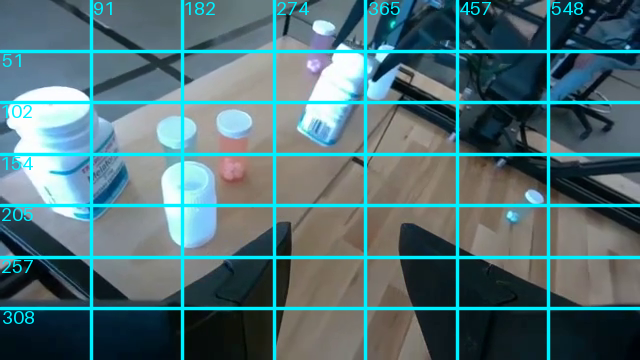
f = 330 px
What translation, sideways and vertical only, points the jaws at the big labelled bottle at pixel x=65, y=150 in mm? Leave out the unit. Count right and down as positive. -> (-162, -9)
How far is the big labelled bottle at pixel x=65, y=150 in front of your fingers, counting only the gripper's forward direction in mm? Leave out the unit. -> 87
